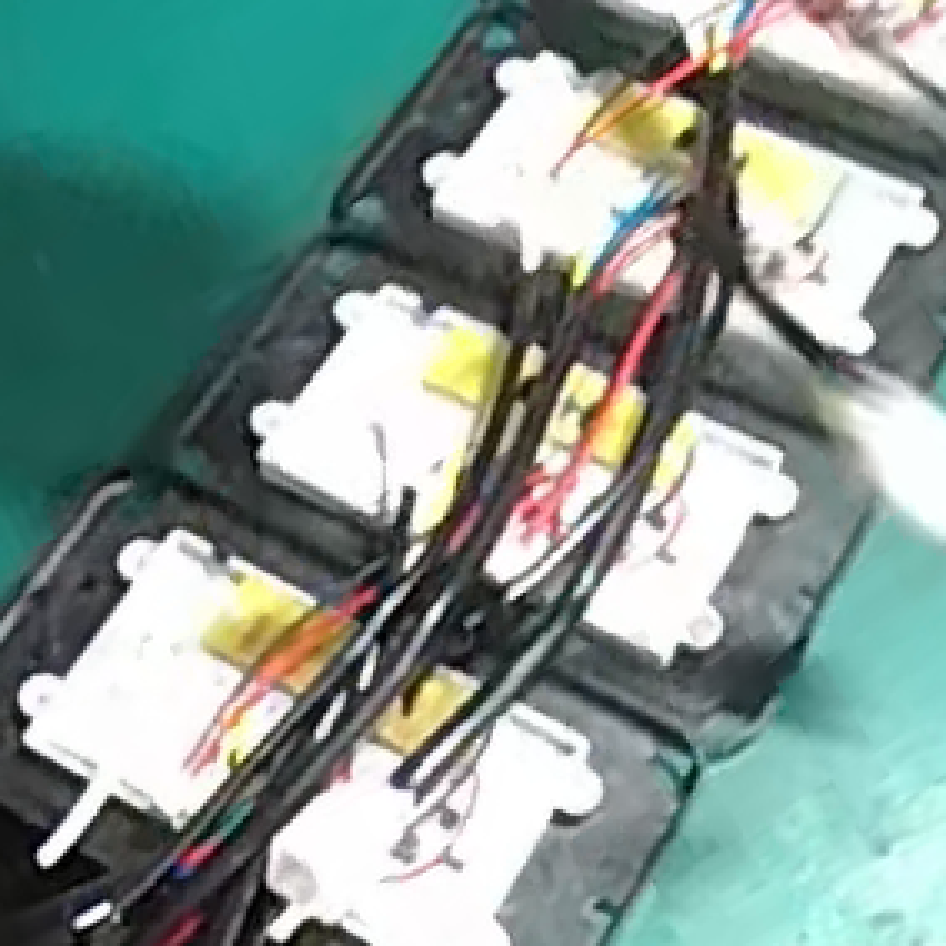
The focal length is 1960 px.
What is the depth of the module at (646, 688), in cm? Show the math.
Endpoints: (194, 385), (858, 732)
Actual size ≈ 16.9 cm
Size in pixels = √((858 - 194)² + (732 - 385)²) = 749 px
Distance from the camera = focal length × actual size / size in pixels = 1960 × 16.9 / 749 = 44.2 cm
